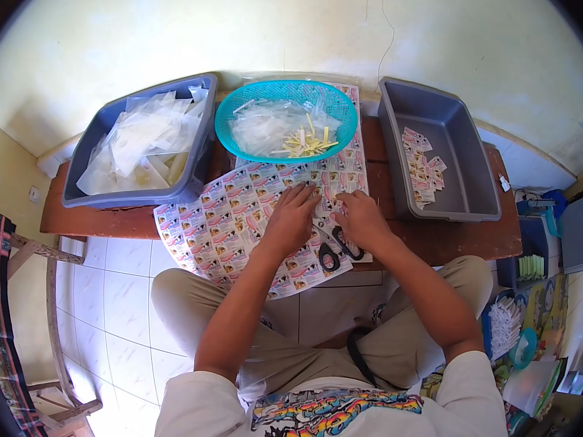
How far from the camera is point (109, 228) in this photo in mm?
511

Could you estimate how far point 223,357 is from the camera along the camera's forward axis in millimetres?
286

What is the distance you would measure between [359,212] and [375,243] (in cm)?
6.5

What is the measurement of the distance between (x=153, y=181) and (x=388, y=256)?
0.507 meters

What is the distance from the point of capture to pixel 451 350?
25.6cm

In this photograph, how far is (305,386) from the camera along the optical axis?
13.69 inches

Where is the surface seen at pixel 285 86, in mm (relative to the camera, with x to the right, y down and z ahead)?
(-15, -354, 525)

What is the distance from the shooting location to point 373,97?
56.7 centimetres

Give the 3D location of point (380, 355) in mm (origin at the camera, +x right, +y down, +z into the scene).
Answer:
(193, 293, 389)

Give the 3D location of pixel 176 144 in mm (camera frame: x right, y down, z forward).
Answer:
(-267, -175, 454)

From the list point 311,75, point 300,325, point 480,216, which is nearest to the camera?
point 480,216

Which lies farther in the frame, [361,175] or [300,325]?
[300,325]

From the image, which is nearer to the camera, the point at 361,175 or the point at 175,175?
the point at 175,175

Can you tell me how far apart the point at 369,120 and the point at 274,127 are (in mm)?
294

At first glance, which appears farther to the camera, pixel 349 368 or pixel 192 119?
pixel 192 119

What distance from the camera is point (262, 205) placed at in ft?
1.648

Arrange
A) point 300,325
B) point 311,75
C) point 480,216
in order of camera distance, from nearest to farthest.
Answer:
1. point 480,216
2. point 311,75
3. point 300,325

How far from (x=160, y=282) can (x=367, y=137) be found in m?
0.599

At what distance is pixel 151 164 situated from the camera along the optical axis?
1.432 ft

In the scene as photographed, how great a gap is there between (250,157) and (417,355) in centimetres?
55.2

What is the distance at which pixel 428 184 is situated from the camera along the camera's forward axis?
50.7 cm

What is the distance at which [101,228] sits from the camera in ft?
1.673

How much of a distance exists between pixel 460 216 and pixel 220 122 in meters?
0.574
